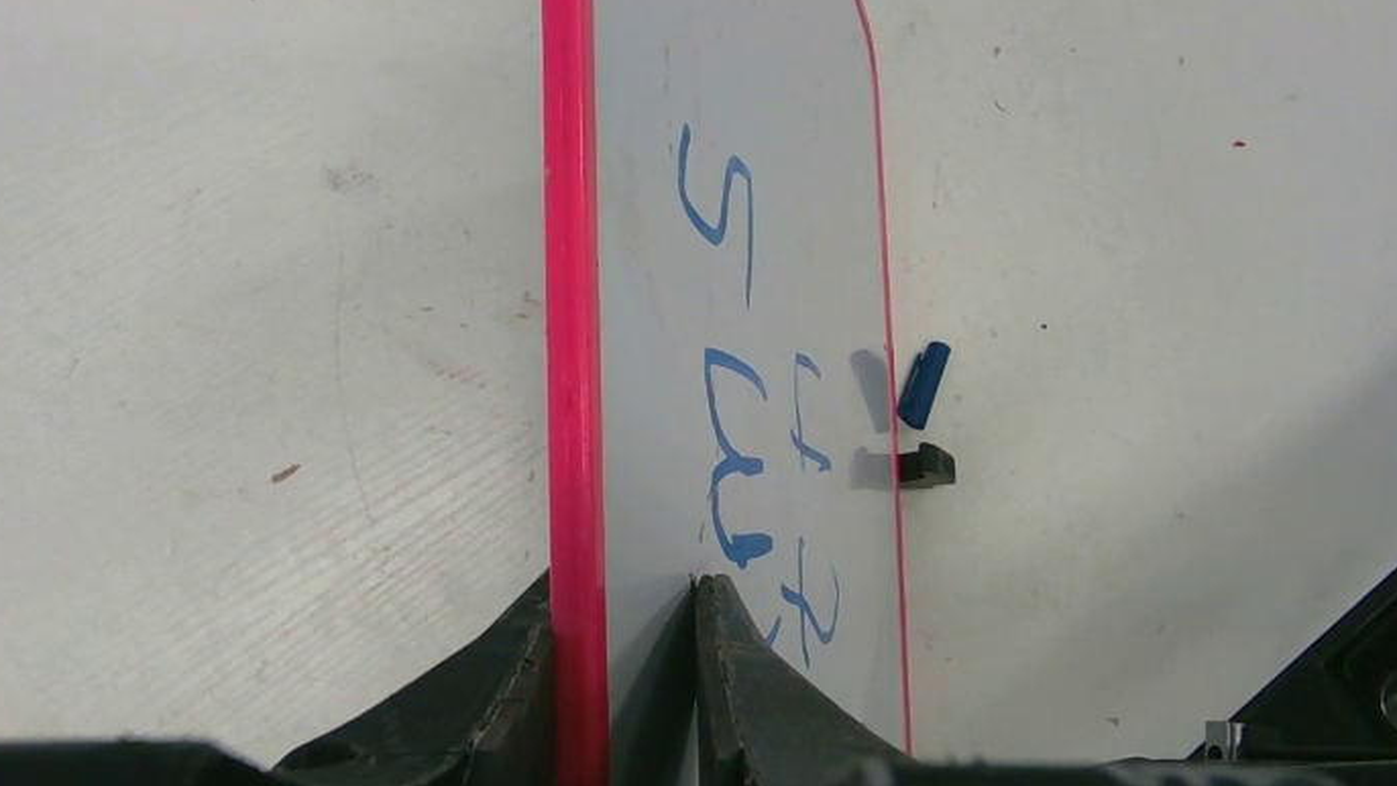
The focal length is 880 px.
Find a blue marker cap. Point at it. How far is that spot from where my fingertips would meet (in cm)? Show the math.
Where the fingertips would meet: at (636, 590), depth ≈ 14.9 cm
Blue marker cap: at (933, 361), depth ≈ 41.2 cm
Ahead = object depth - fingertip depth = 41.2 - 14.9 = 26.3 cm
Right of the fingertips ≈ 13.0 cm
Down from the fingertips ≈ -7.7 cm
Distance = sqrt(ahead^2 + right^2 + down^2) = sqrt(26.3^2 + 13.0^2 + (-7.7)^2) = 30.3 cm
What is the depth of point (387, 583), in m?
0.363
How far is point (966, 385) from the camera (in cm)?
42.3
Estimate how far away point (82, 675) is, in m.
0.340
